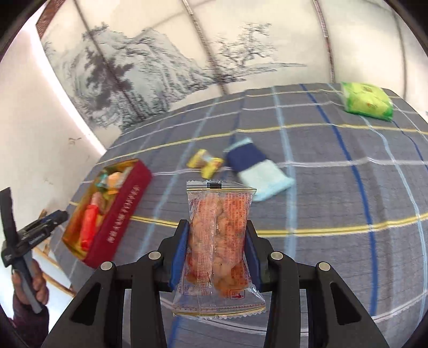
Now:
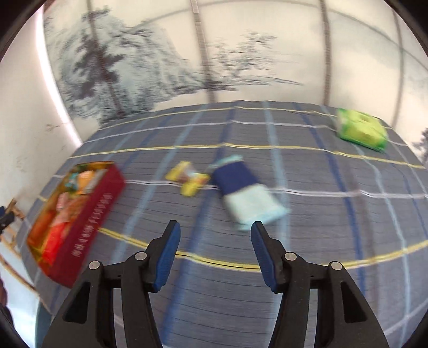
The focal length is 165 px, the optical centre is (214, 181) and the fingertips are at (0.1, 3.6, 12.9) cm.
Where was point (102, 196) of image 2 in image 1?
[132, 188]
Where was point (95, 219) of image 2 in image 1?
[126, 209]
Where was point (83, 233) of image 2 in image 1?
[117, 221]
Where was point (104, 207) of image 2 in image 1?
[133, 198]
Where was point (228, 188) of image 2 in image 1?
[240, 167]
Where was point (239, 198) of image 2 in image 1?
[250, 174]
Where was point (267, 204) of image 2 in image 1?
[275, 177]
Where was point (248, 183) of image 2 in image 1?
[257, 161]
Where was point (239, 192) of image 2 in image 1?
[250, 169]
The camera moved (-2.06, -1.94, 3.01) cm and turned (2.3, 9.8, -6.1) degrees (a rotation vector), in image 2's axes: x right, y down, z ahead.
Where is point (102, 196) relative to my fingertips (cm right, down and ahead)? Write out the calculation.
Same point in image 1: (132, 188)
Lens distortion: too large to triangulate
Depth by eye ~ 22.5 cm
Right of the camera ~ -18.4 cm
Down from the camera ~ 2.4 cm
Offset = (right, down, depth) - fingertips = (-18.4, 2.4, 22.5) - (0.1, 3.6, 12.9) = (-18.5, -1.2, 9.6) cm
Would closing now pinch that exact spot? no
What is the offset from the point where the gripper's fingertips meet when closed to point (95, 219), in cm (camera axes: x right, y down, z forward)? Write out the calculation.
Same point in image 1: (126, 209)
Lens distortion: too large to triangulate
Depth by eye ~ 20.7 cm
Right of the camera ~ -18.9 cm
Down from the camera ~ 6.1 cm
Offset = (right, down, depth) - fingertips = (-18.9, 6.1, 20.7) - (0.1, 3.6, 12.9) = (-19.0, 2.5, 7.8) cm
Would closing now pinch that exact spot? no
